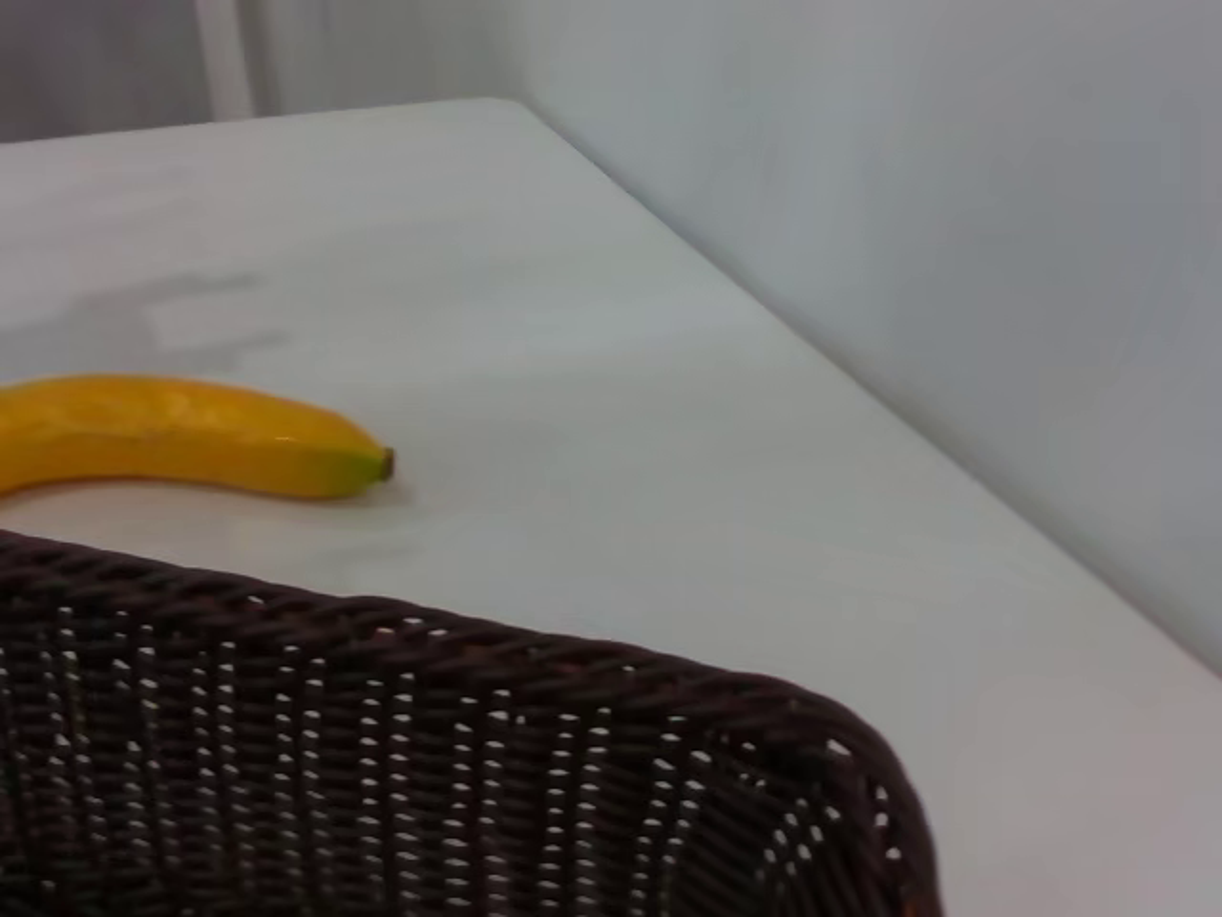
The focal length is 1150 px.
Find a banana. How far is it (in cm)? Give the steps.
Location: (172, 436)
Opposite edges: (196, 484), (198, 381)
Apparent size = sqrt((198 - 196)**2 + (484 - 381)**2) = 103 px
Physical size ~ 4.1 cm
Distance = focal length * physical size / apparent size = 1150 * 4.1 / 103 = 45.8 cm
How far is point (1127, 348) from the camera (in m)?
0.414
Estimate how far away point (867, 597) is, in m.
0.431
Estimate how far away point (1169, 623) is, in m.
0.433
